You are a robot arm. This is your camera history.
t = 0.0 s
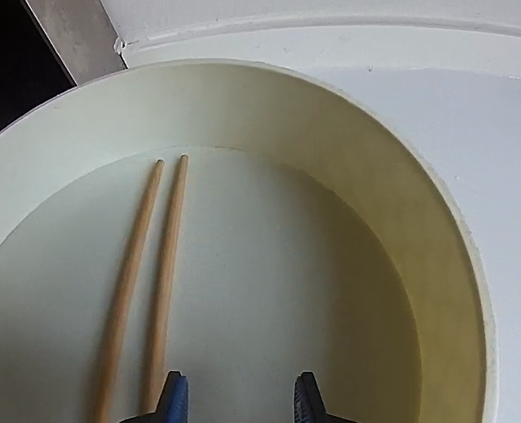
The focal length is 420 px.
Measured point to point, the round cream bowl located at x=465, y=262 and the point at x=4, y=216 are 24.8 centimetres apart.
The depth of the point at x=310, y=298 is 17.9 centimetres.
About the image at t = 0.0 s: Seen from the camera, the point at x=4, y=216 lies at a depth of 23.0 centimetres.
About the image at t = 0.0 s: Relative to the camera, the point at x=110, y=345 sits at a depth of 17.7 centimetres.
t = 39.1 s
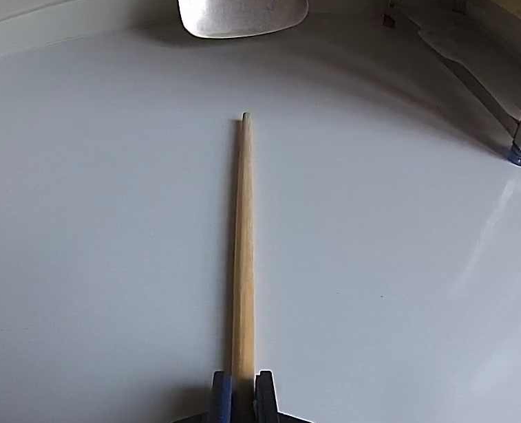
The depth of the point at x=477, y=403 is 11.6 centimetres.
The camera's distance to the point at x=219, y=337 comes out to 13.5 centimetres.
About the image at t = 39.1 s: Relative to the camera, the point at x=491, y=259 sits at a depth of 16.0 centimetres.
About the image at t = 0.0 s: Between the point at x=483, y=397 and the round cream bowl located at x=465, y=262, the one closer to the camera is the point at x=483, y=397.
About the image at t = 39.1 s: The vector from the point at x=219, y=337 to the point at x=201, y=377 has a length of 1.5 centimetres.
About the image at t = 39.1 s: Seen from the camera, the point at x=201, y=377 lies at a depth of 12.5 centimetres.
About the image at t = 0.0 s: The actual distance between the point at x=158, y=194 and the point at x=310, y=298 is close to 10.2 centimetres.
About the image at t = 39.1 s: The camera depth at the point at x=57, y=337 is 13.4 centimetres.
